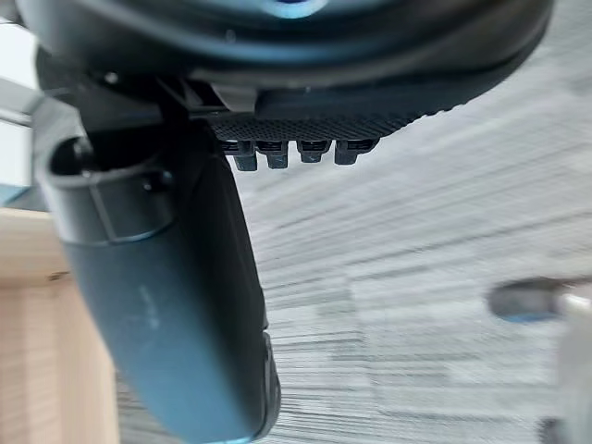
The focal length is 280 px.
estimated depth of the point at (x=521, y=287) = 19.3in.
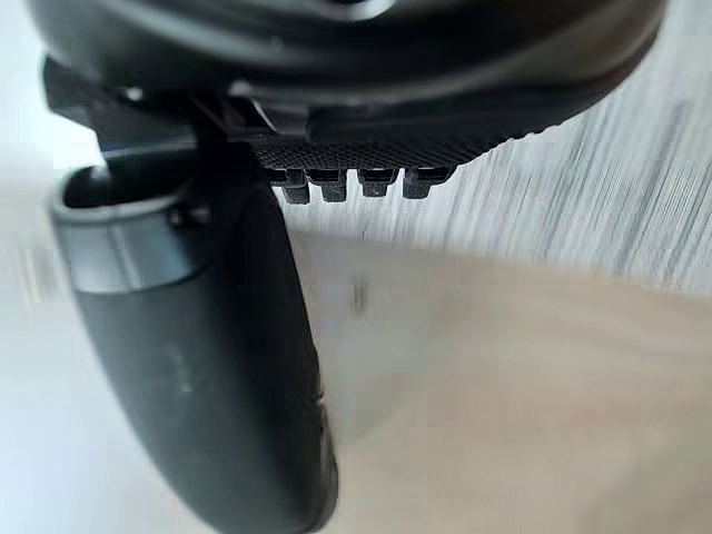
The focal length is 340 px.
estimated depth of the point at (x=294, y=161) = 3.0in.
